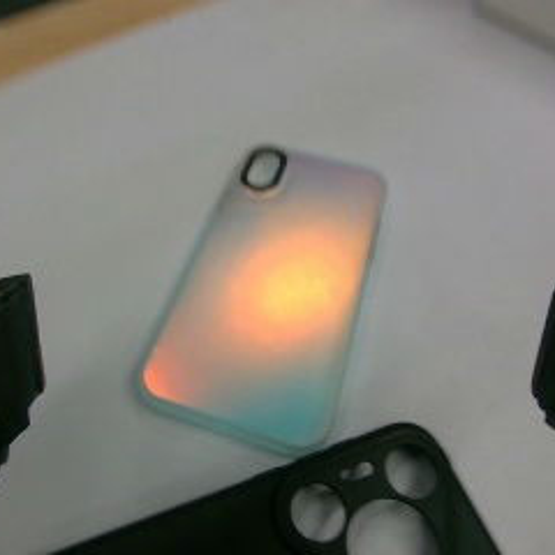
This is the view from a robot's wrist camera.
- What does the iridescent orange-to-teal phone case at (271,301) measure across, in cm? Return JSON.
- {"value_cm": 7.5}
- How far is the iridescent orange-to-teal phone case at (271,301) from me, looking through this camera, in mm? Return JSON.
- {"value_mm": 217}
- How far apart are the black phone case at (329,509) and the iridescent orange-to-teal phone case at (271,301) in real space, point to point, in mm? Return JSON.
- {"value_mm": 86}
